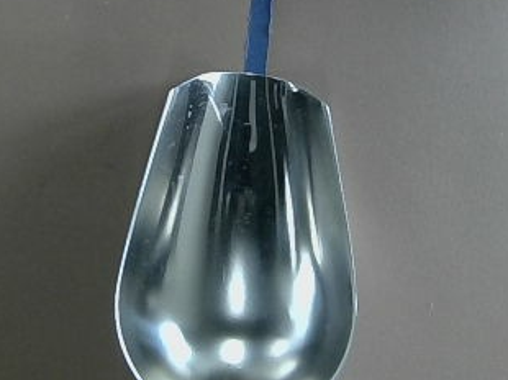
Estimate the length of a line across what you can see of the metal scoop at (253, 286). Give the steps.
Actual size: about 9.8 cm
Opposite edges: (117, 286), (353, 286)
Apparent size = 353 - 117 = 236 px
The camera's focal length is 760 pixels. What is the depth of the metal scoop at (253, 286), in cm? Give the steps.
Depth = focal length * actual size / apparent size = 760 * 9.8 / 236 = 31.6 cm
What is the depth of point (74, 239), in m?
0.352
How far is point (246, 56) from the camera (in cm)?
34.9
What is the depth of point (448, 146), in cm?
34.4
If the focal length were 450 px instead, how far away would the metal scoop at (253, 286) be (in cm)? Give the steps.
Depth = focal length * actual size / apparent size = 450 * 9.8 / 236 = 18.7 cm
